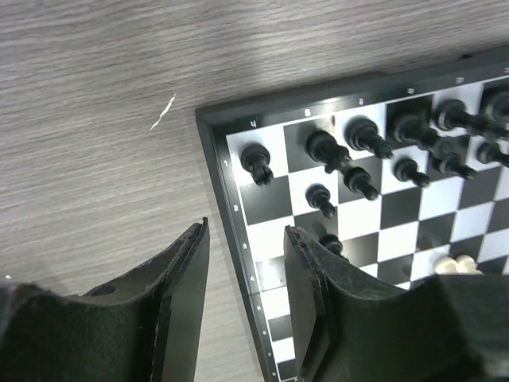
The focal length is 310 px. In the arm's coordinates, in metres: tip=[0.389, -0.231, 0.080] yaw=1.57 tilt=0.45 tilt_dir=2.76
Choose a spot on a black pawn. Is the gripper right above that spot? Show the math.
Black pawn: at (255, 157)
Going straight down, the gripper lands at: (234, 187)
Error right in the picture ≈ 0.011 m
Error up in the picture ≈ 0.023 m
Picture right, in the arm's axes = (cos(yaw), sin(yaw)) = (cos(1.57), sin(1.57)) = (0.001, 1.000)
Picture up, in the arm's axes = (-sin(yaw), cos(yaw)) = (-1.000, 0.001)
Move = error right × picture right + error up × picture up = 0.011 × (0.001, 1.000) + 0.023 × (-1.000, 0.001) = (-0.023, 0.011) m
Goal = tip + move = (0.389, -0.231) + (-0.023, 0.011) = (0.366, -0.220) m
Length of the move = √((-0.023)² + 0.011²) = 0.025 m
Lined up (within 0.02 m)? 0.025 ≥ 0.02, so no
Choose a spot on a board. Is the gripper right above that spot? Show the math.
Board: at (394, 235)
Going straight down, the gripper lands at: (234, 187)
Error right in the picture ≈ 0.121 m
Error up in the picture ≈ -0.050 m
Picture right, in the arm's axes = (cos(yaw), sin(yaw)) = (cos(1.57), sin(1.57)) = (0.001, 1.000)
Picture up, in the arm's axes = (-sin(yaw), cos(yaw)) = (-1.000, 0.001)
Move = error right × picture right + error up × picture up = 0.121 × (0.001, 1.000) + (-0.050) × (-1.000, 0.001) = (0.050, 0.121) m
Goal = tip + move = (0.389, -0.231) + (0.050, 0.121) = (0.439, -0.110) m
Length of the move = √(0.050² + 0.121²) = 0.131 m
Lined up (within 0.02 m)? 0.131 ≥ 0.02, so no
